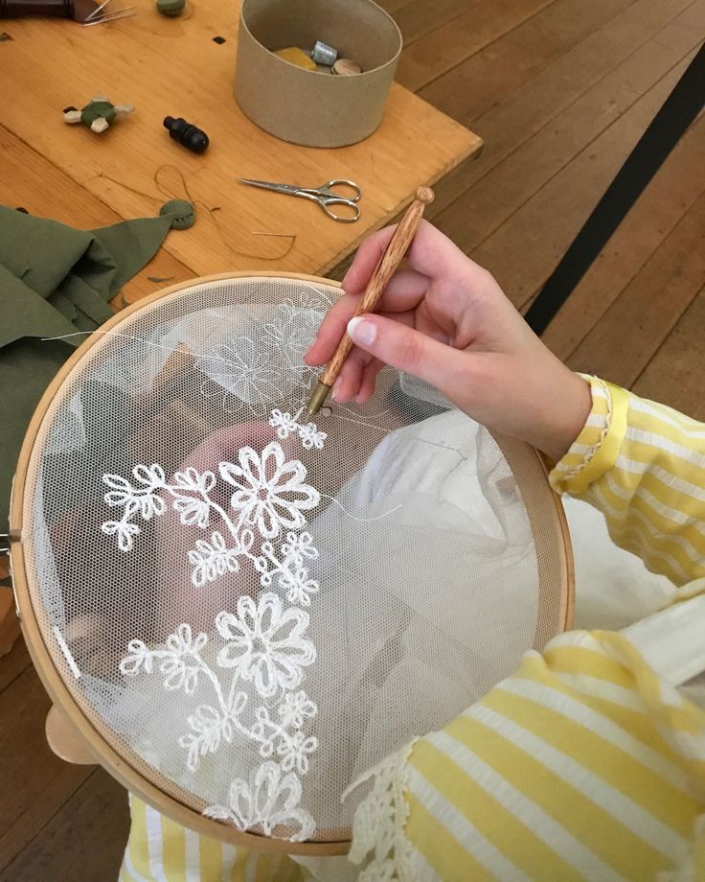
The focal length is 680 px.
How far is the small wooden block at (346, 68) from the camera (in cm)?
78.8
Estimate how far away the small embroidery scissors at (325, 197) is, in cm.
71.1
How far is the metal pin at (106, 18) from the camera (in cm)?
79.7
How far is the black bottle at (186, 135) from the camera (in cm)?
70.2
